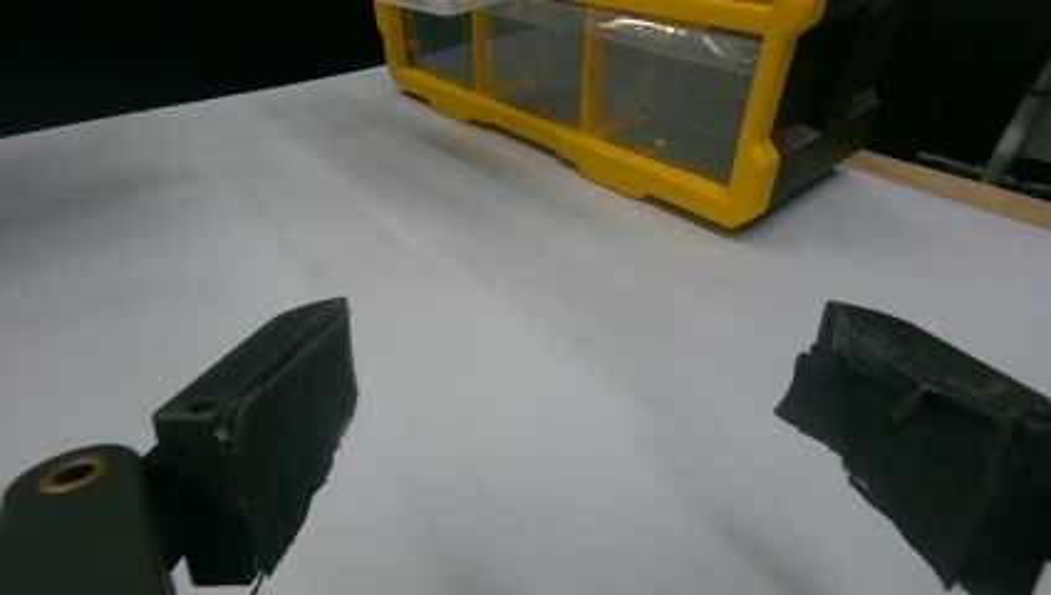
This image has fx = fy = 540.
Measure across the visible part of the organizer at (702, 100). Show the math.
Actual size ≈ 32.2 cm
Edge pixels: (447, 114), (873, 114)
Size in the image = 873 − 447 = 426 px
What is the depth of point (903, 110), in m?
1.454
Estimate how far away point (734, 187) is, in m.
0.292
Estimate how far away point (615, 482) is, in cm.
18.9
